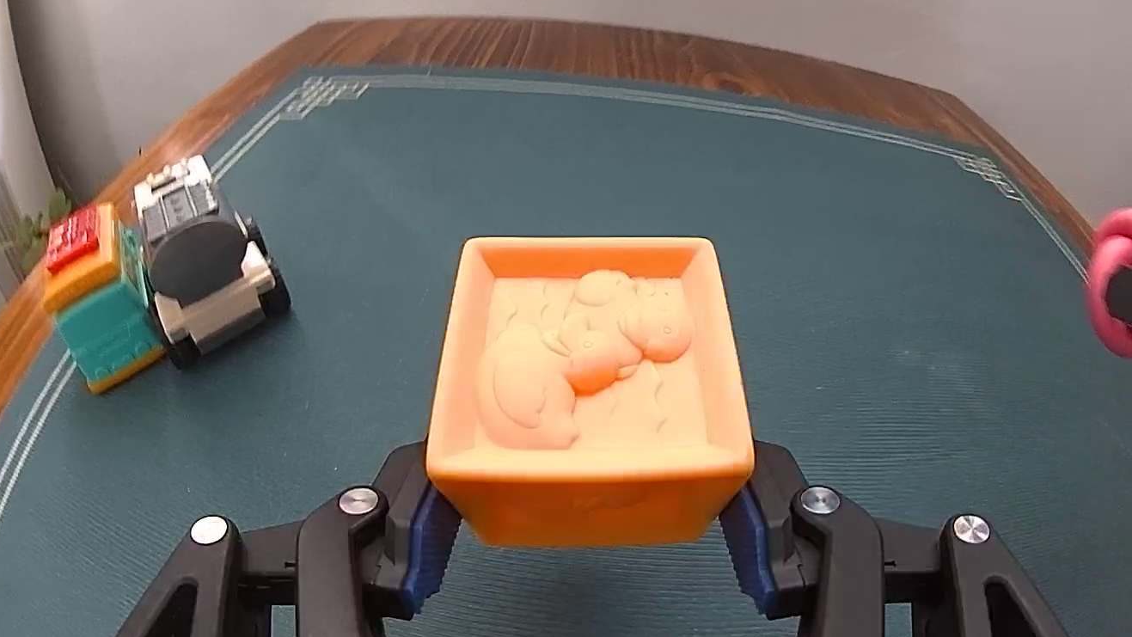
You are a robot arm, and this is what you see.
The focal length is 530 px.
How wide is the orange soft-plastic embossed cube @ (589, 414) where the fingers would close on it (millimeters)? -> 54 millimeters.
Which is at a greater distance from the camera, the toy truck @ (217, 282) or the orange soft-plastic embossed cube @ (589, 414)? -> The toy truck.
